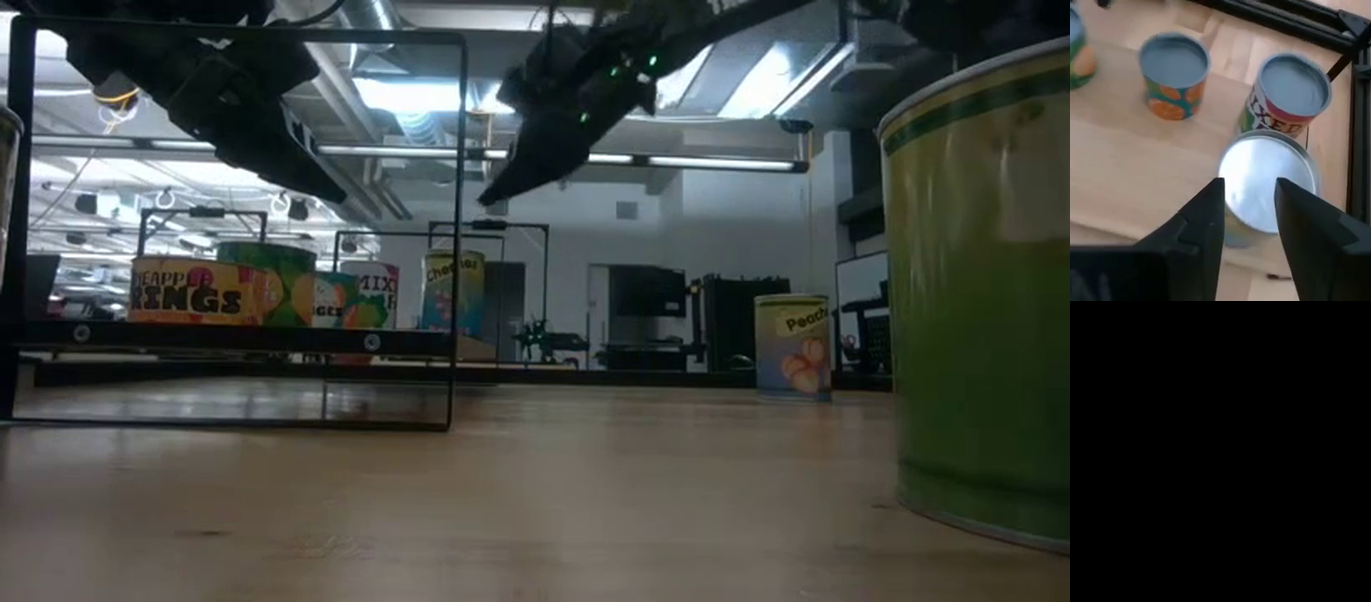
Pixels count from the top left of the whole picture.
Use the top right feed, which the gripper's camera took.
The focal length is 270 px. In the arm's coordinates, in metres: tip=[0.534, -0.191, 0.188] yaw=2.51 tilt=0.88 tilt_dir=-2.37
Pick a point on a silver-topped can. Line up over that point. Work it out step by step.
Silver-topped can: at (1268, 183)
Where the gripper would land: (1203, 252)
Gap right in the picture ~ 0.026 m
Gap up in the picture ~ 0.026 m
Picture right, in the arm's axes = (cos(yaw), sin(yaw)) = (cos(2.51), sin(2.51)) = (-0.807, 0.590)
Picture up, in the arm's axes = (-sin(yaw), cos(yaw)) = (-0.590, -0.807)
Move = gap right * picture right + gap up * picture up = 0.026 * (-0.807, 0.590) + 0.026 * (-0.590, -0.807) = (-0.036, -0.006) m
New position = tip + move = (0.534, -0.191) + (-0.036, -0.006) = (0.498, -0.197) m
Distance to move = sqrt((-0.036)**2 + (-0.006)**2) = 0.036 m
Lined up already (within 0.02 m)? 0.036 >= 0.02, so no
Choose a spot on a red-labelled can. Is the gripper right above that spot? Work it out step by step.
Red-labelled can: at (1291, 93)
Where the gripper would land: (1203, 252)
Gap right in the picture ~ 0.057 m
Gap up in the picture ~ 0.114 m
Picture right, in the arm's axes = (cos(yaw), sin(yaw)) = (cos(2.51), sin(2.51)) = (-0.807, 0.590)
Picture up, in the arm's axes = (-sin(yaw), cos(yaw)) = (-0.590, -0.807)
Move = gap right * picture right + gap up * picture up = 0.057 * (-0.807, 0.590) + 0.114 * (-0.590, -0.807) = (-0.113, -0.058) m
New position = tip + move = (0.534, -0.191) + (-0.113, -0.058) = (0.421, -0.249) m
Distance to move = sqrt((-0.113)**2 + (-0.058)**2) = 0.127 m
Lined up (within 0.02 m)? 0.127 >= 0.02, so no
